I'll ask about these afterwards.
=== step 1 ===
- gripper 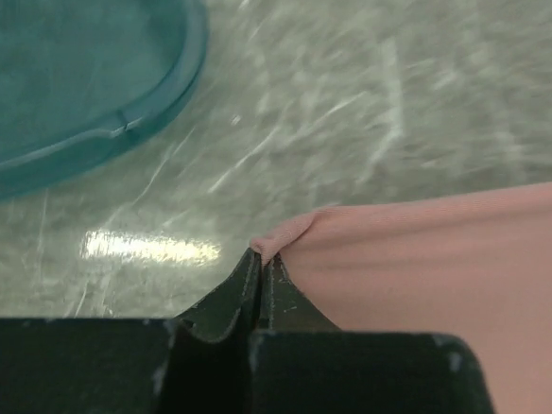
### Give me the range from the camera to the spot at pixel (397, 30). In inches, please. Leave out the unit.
14.3

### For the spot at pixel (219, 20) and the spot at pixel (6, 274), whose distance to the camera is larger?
spot at pixel (219, 20)

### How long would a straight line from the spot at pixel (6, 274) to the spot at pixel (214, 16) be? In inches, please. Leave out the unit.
10.6

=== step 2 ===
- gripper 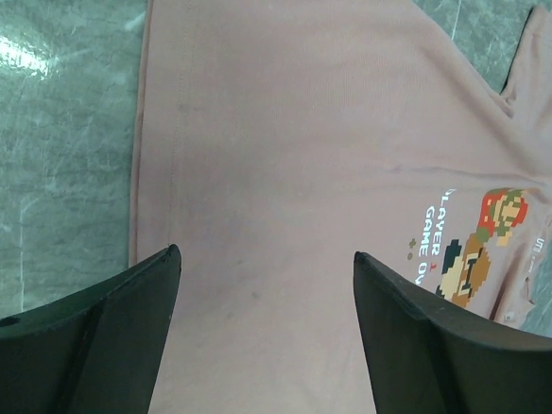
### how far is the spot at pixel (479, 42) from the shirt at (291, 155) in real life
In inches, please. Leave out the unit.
9.6

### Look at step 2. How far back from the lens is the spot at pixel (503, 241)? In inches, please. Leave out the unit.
19.2

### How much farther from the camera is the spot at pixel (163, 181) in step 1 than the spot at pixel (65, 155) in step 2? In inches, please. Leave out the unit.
3.9

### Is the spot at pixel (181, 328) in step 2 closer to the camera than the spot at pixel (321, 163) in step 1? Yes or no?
Yes.

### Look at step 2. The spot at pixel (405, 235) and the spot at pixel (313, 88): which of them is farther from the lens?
spot at pixel (405, 235)

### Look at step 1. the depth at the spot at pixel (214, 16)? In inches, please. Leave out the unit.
13.2

